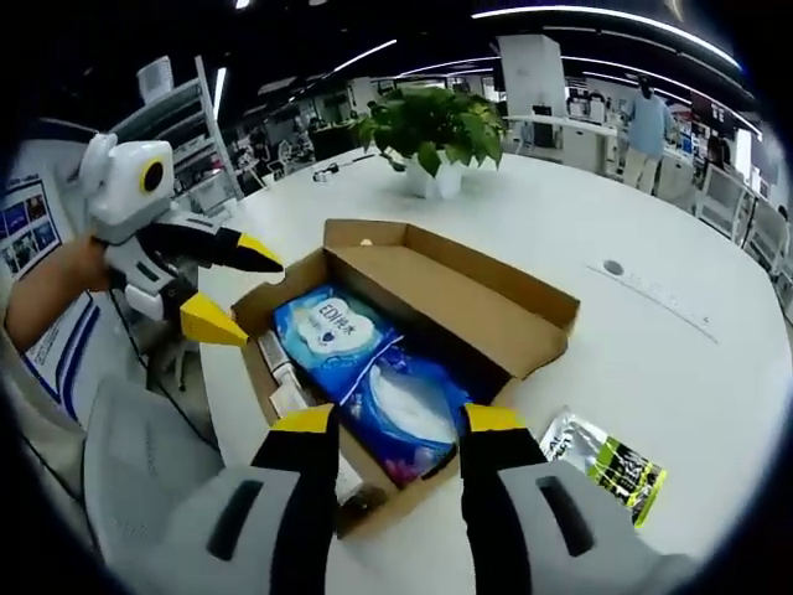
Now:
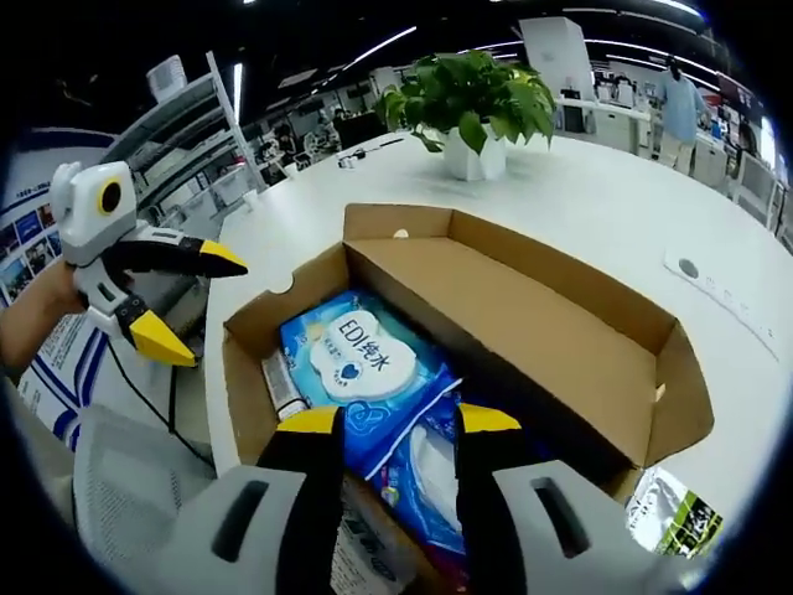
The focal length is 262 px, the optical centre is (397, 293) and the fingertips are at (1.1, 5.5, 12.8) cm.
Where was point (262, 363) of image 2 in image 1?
[258, 339]
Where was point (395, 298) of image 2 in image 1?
[363, 288]
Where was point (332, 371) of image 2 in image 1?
[315, 337]
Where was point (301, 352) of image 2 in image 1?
[290, 329]
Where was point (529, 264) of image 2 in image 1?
[462, 265]
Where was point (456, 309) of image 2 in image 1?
[407, 295]
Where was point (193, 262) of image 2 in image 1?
[225, 253]
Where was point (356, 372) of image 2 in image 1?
[332, 337]
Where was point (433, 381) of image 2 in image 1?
[385, 338]
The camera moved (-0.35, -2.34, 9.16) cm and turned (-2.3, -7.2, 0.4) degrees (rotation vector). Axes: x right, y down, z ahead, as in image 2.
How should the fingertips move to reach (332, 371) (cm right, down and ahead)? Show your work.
Match in image 1: (315, 337)
Lens distortion: small
Without the rotation = (315, 337) rotated by (2.3, 7.2, -0.4) degrees = (351, 326)
Shift in y = 326 - 371 = -45 px
Pixels from centre = 326 - 293 = 33 px
Depth = (focal length * move down - pixels from centre * move ahead) / shift = (262 * (-2.34) - 33 * 9.16) / (-45) = (-613.08 - 302.28) / (-45) = -915.36 / (-45) = 20.3 cm
Right of the camera: about -5.3 cm
Down from the camera: about 6.4 cm
Offset = (right, down, depth) - fingertips = (-5.3, 6.4, 20.3) - (1.1, 5.5, 12.8) = (-6.4, 0.9, 7.5) cm
Between the fingers? no
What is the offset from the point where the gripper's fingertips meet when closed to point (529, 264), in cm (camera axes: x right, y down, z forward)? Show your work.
Match in image 1: (462, 265)
Lens distortion: too large to triangulate
Depth: about 24.6 cm
Right of the camera: about 13.6 cm
Down from the camera: about -3.0 cm
Offset = (right, down, depth) - fingertips = (13.6, -3.0, 24.6) - (1.1, 5.5, 12.8) = (12.5, -8.5, 11.8) cm
Between the fingers? no
